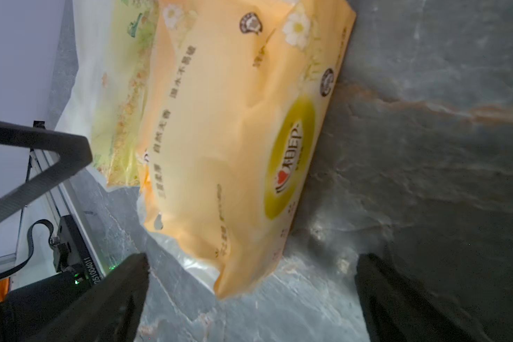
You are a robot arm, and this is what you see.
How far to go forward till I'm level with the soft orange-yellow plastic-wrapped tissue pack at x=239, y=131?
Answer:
0.8 cm
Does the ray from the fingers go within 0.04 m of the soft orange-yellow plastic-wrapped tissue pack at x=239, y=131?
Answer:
No
